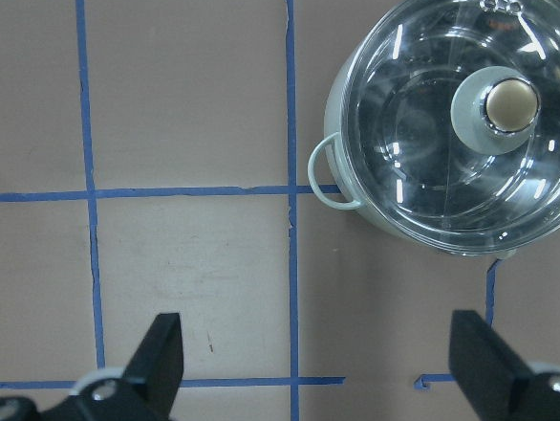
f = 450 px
Please report the distance between the lens and point (172, 251).
Answer:
0.539 m.
Work out how far point (204, 122) is from the camera's viewpoint.
Answer:
0.524 m.
whats closer to the camera point (529, 296) or point (136, 354)
Answer:
Point (136, 354).
